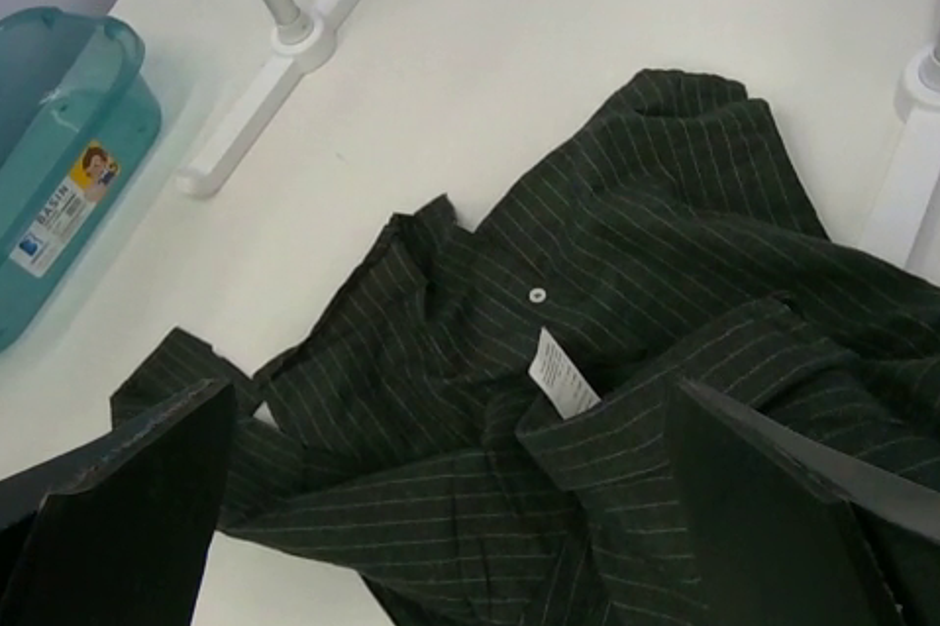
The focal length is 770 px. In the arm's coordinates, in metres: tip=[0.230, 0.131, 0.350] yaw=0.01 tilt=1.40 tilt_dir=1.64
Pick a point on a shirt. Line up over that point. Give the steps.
Shirt: at (515, 530)
Spot straight below the gripper: (630, 605)
Error right in the image ≈ -0.062 m
Error up in the image ≈ 0.046 m
Image right, in the arm's axes = (cos(yaw), sin(yaw)) = (cos(0.01), sin(0.01)) = (1.000, 0.010)
Image up, in the arm's axes = (-sin(yaw), cos(yaw)) = (-0.010, 1.000)
Move = error right · image right + error up · image up = -0.062 · (1.000, 0.010) + 0.046 · (-0.010, 1.000) = (-0.062, 0.045) m
Goal = tip + move = (0.230, 0.131) + (-0.062, 0.045) = (0.168, 0.176) m
Length of the move = √((-0.062)² + 0.045²) = 0.077 m
Lined up to begin with (within 0.02 m)? 0.077 ≥ 0.02, so no
